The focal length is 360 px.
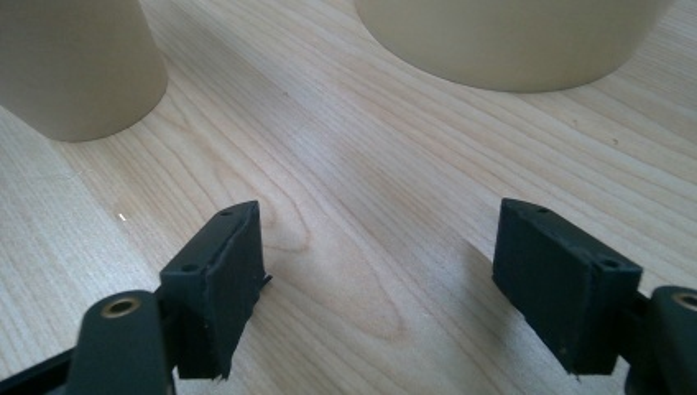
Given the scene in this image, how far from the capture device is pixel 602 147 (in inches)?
5.06

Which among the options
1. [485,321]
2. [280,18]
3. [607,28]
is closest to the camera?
[485,321]

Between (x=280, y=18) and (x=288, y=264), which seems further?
(x=280, y=18)

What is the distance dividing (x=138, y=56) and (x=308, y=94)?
0.061 metres

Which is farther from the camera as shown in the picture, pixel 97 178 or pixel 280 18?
pixel 280 18

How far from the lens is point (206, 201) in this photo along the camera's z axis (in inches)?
4.67

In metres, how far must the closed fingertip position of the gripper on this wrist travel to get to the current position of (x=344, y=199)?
0.013

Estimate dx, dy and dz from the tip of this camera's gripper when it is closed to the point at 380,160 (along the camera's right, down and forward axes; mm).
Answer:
(3, -19, 14)

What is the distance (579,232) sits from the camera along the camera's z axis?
0.070 m

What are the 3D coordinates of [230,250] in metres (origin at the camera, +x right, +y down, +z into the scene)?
(-0.023, 0.011, 0.070)

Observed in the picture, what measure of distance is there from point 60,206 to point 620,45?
0.206 meters

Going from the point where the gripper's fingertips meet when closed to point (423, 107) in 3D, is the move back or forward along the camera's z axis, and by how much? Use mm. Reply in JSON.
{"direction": "forward", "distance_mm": 26}

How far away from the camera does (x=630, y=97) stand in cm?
14.0

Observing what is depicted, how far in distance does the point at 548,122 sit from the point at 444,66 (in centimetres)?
4.5

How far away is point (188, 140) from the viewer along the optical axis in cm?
13.2

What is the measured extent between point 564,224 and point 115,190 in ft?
0.435

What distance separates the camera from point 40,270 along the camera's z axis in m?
0.106

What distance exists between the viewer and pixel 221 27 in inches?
6.49

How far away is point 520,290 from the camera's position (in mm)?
79

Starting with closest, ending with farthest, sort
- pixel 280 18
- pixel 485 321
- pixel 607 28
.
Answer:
pixel 485 321 → pixel 607 28 → pixel 280 18

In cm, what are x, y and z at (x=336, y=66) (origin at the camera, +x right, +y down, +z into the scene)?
(-0.5, -5.5, 15.1)

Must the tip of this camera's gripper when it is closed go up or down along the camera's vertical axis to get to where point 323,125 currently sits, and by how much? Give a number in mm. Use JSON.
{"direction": "up", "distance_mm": 33}

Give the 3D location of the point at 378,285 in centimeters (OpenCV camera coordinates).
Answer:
(0.9, 2.6, 10.4)

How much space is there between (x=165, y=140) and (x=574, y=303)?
0.134m

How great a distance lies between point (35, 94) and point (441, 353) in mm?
142

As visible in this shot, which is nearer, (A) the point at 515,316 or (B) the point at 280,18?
(A) the point at 515,316

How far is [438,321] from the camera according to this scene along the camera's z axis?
9.9 centimetres
